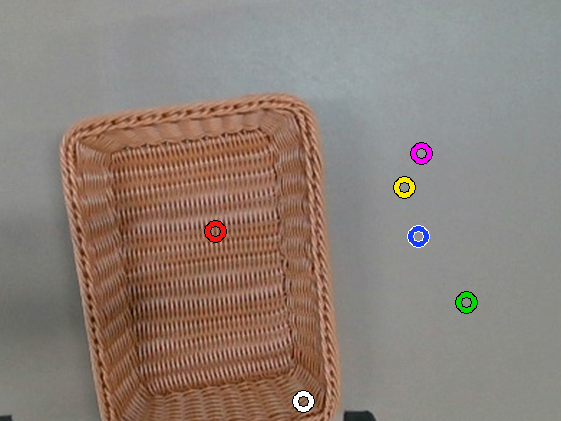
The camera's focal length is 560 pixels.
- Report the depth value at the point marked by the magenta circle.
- Around 59.6 cm
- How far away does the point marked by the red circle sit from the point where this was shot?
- Around 58.2 cm
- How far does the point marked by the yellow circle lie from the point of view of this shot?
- Around 59.9 cm
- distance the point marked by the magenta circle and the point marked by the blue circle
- Around 8.8 cm
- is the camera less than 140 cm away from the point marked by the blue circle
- Yep
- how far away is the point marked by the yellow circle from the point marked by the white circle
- Around 24.7 cm
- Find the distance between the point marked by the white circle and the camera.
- Around 58.4 cm
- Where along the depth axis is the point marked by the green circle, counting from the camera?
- Around 62.2 cm
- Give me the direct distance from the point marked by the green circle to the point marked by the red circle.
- Around 28.2 cm
